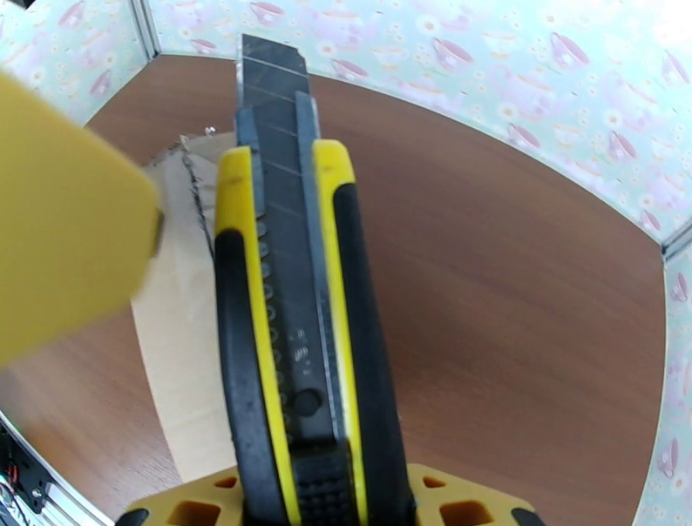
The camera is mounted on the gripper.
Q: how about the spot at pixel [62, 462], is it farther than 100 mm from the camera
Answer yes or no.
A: Yes.
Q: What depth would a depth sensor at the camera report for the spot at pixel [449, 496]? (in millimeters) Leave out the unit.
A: 60
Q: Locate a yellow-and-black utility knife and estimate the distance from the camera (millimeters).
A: [298, 329], 66 mm
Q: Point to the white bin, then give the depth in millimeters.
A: Not in the image.
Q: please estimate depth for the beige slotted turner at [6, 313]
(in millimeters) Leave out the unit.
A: No beige slotted turner in view.
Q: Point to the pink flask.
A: Not visible.
